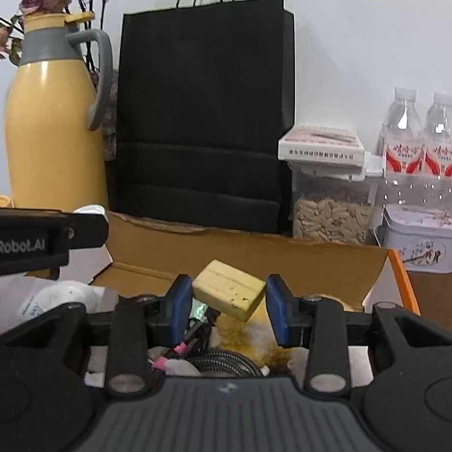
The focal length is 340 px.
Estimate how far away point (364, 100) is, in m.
0.474
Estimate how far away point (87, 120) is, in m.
0.389
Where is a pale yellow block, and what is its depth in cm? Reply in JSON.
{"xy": [229, 290], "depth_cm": 14.5}
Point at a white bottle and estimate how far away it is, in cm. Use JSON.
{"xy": [441, 159], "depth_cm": 41.2}
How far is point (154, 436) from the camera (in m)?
0.042
